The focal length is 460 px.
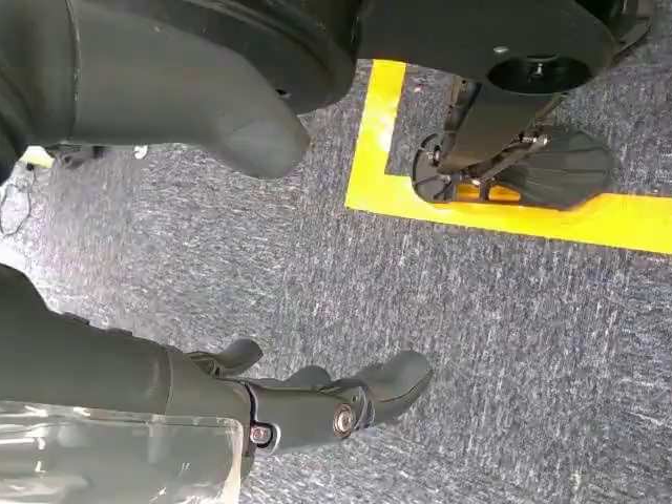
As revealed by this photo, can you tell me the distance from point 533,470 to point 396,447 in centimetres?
20.7

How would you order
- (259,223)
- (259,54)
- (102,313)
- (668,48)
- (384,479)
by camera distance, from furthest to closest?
1. (102,313)
2. (259,223)
3. (384,479)
4. (668,48)
5. (259,54)

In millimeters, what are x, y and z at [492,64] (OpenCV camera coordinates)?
(85, -102, 252)

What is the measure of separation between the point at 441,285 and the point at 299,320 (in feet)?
0.962

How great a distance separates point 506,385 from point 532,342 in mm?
74

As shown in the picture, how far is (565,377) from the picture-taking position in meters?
0.630

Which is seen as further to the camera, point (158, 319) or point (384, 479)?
point (158, 319)

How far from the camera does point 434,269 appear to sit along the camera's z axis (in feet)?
2.446

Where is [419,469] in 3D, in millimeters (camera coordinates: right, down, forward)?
(131, 345, 723)

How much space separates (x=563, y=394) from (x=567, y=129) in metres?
0.358

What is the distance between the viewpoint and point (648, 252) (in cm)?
59.3

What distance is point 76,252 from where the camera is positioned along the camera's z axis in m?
1.405

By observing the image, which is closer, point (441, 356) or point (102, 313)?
point (441, 356)

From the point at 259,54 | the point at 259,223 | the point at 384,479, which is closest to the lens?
the point at 259,54

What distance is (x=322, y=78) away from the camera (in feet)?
0.554

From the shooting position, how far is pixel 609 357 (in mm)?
606

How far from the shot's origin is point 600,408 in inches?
23.87

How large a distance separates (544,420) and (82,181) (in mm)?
1422

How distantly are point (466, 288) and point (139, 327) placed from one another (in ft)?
2.885

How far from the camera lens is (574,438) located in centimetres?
61.8

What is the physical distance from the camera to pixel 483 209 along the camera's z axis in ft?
2.329

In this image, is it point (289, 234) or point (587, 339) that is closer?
point (587, 339)

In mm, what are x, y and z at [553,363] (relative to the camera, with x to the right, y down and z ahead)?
(298, 154, 640)
